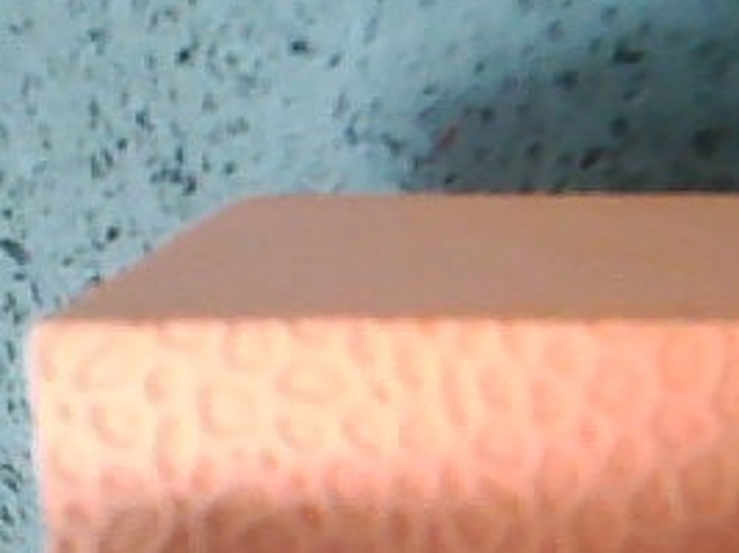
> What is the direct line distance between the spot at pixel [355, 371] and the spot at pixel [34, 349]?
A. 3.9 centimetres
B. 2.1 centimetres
B
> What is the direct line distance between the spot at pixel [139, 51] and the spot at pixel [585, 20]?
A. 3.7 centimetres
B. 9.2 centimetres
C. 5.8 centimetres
C
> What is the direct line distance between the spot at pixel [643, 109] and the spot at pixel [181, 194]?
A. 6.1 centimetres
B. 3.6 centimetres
A
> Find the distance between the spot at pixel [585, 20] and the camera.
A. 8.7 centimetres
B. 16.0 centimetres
B
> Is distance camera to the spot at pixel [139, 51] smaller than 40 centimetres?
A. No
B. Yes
B
